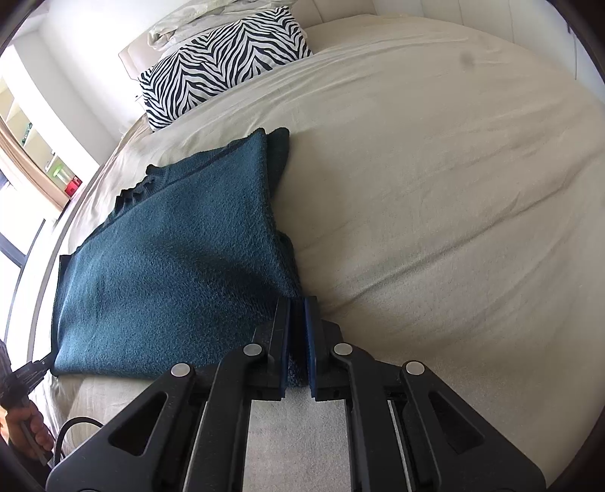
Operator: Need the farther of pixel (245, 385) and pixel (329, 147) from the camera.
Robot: My answer is pixel (329, 147).
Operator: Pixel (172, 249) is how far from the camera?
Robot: The camera is 18.8 centimeters from pixel (172, 249).
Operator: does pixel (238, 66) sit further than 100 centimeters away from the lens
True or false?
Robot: false
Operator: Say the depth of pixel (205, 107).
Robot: That's 52.7 centimeters.
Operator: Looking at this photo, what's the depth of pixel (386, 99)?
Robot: Looks like 23.5 centimeters.
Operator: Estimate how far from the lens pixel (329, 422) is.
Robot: 9.3 centimeters or so.
